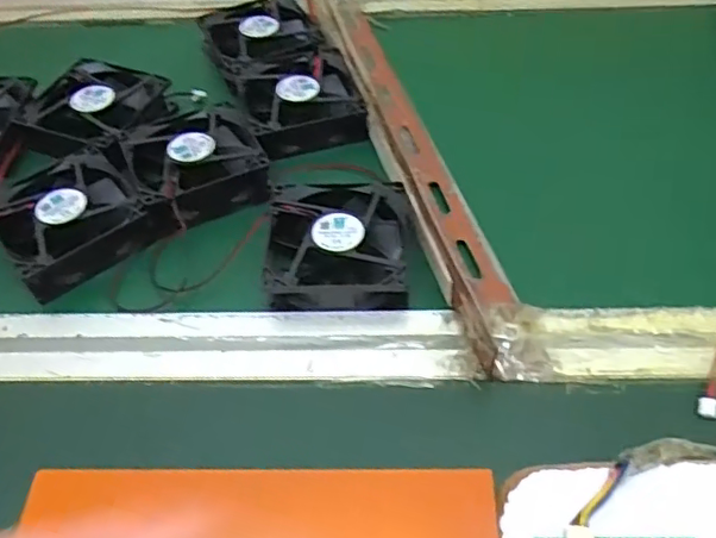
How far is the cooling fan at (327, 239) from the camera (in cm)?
38.7
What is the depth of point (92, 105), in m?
0.455
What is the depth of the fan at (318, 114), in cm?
46.9
